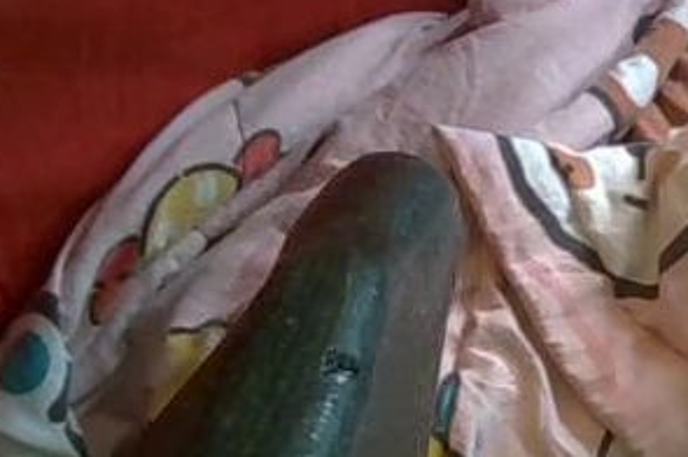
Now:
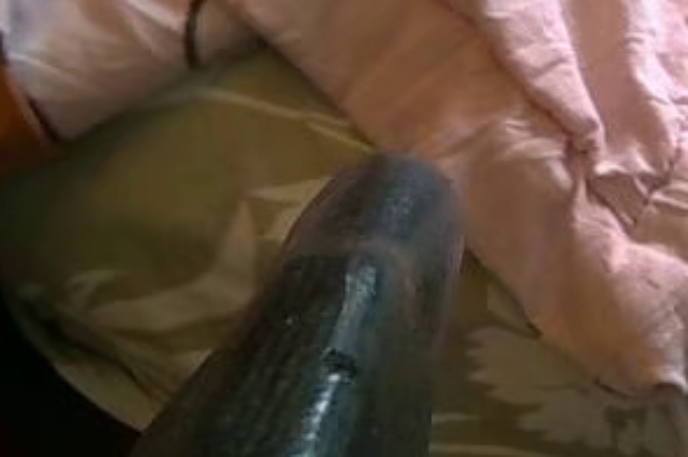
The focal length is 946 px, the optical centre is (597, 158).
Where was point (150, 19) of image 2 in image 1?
[570, 456]
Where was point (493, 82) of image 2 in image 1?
out of view
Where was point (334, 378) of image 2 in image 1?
on the gripper
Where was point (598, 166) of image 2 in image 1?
out of view
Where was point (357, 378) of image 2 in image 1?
on the gripper
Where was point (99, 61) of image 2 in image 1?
out of view
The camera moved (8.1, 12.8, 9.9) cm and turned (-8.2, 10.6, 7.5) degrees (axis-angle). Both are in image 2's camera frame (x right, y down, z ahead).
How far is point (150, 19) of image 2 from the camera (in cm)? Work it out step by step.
In image 1: (570, 456)
Lens distortion: small
Without the rotation = (570, 456) rotated by (8.2, -10.6, -7.5) degrees = (426, 329)
Disparity in y = 329 - 19 = 310 px
Pixels from centre = 329 - 158 = 171 px
Depth = (focal length × move down - pixels from centre × move ahead) / disparity = (946 × 12.8 - 171 × 9.9) / 310 = (12108.8 - 1692.9) / 310 = 10415.9 / 310 = 33.6 cm
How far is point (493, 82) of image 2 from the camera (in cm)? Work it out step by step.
In image 1: out of view, so can't triangulate
Depth ≈ 32.5 cm
